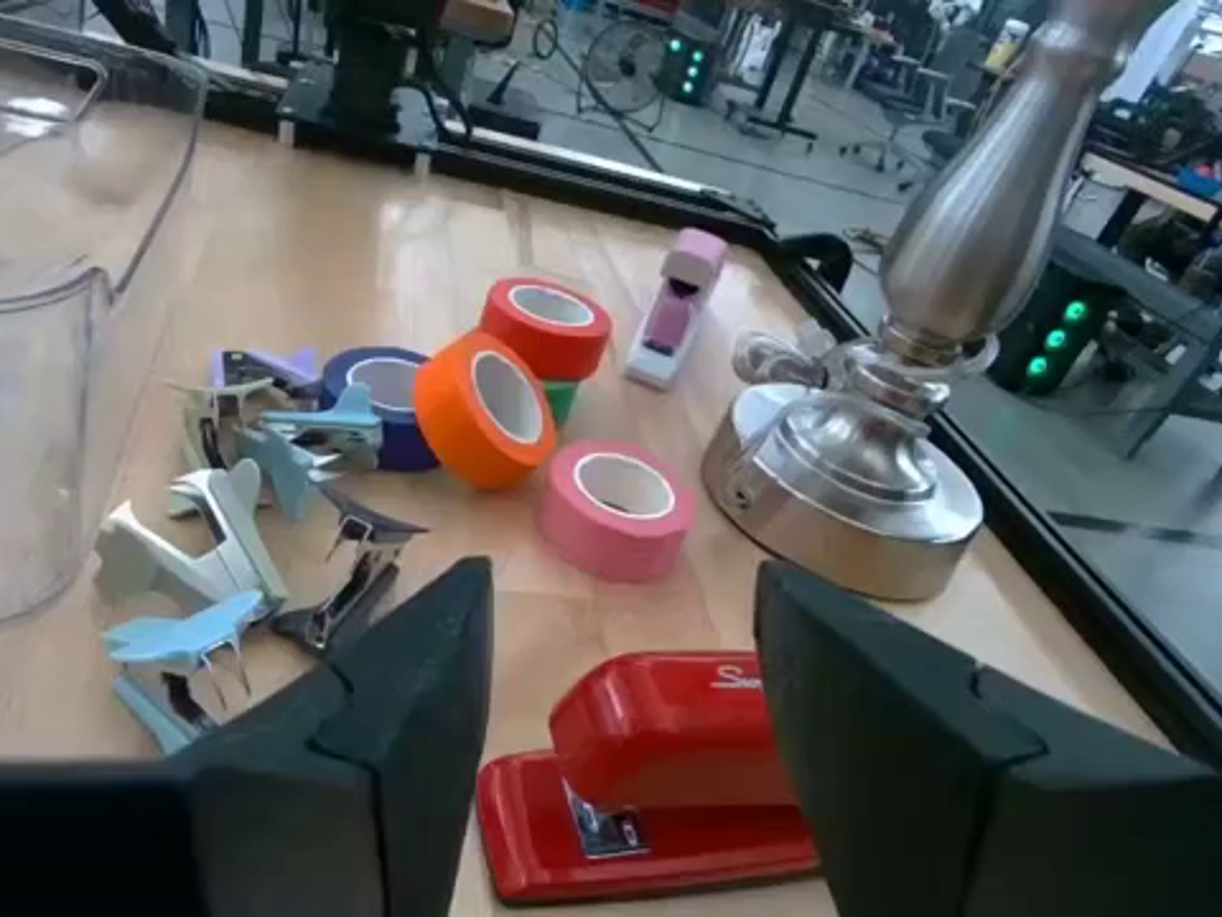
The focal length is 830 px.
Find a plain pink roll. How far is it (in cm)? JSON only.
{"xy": [617, 510], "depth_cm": 31.7}
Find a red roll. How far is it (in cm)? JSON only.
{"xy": [548, 322], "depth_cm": 38.1}
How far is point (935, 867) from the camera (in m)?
0.066
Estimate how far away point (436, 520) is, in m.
0.320
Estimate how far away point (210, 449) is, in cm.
30.2
